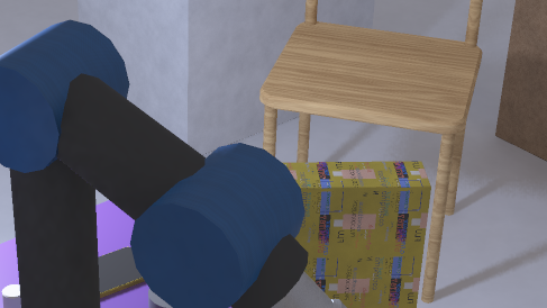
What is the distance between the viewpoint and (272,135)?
2.667 metres

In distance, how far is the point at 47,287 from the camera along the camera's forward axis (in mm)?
1225

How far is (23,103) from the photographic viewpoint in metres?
1.103

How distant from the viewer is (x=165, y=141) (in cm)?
107.3

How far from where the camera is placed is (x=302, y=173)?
53.17 inches

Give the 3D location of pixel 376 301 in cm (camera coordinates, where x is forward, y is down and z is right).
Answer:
(140.9, 16.8, 11.8)

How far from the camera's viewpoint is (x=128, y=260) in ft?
5.594

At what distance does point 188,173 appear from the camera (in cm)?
104.4

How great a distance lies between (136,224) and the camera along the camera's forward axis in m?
1.019

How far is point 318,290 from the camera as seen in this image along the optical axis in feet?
3.543

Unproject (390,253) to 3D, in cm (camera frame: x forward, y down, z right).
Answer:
(137.7, 11.0, 13.0)
